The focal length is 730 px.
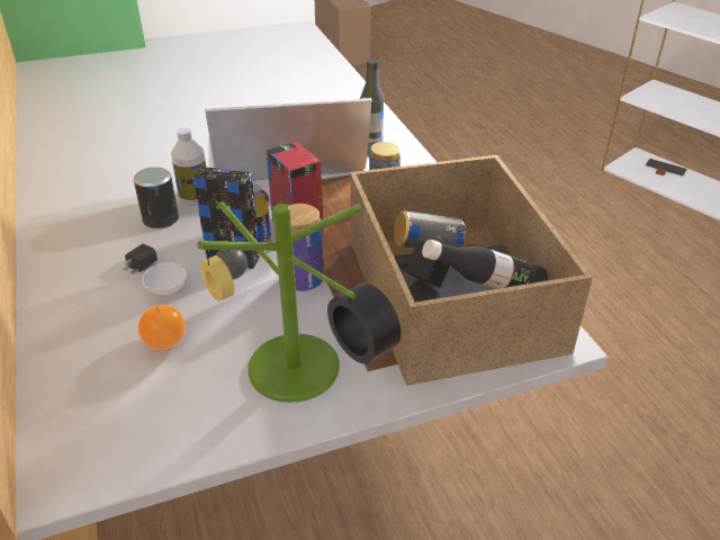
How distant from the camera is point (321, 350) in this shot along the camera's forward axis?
4.020 ft

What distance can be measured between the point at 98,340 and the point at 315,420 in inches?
16.54

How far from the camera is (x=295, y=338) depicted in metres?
1.153

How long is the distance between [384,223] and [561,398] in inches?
33.53

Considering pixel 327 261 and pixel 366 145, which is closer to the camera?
pixel 327 261

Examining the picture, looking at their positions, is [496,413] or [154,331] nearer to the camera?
[154,331]

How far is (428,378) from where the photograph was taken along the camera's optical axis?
3.877 ft

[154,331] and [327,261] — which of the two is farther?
[327,261]

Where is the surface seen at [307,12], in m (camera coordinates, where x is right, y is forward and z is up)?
(-0.178, 2.487, 0.877)

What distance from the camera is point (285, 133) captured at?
1.573m

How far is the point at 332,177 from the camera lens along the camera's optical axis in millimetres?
1693

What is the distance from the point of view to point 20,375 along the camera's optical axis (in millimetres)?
1204

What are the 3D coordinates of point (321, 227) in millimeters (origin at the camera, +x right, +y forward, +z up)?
(-57, 1074, 62)

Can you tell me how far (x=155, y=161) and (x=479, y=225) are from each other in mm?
787

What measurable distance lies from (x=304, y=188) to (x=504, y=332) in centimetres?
50.7

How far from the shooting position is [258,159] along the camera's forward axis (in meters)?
1.625

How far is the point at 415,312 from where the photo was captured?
1.083m
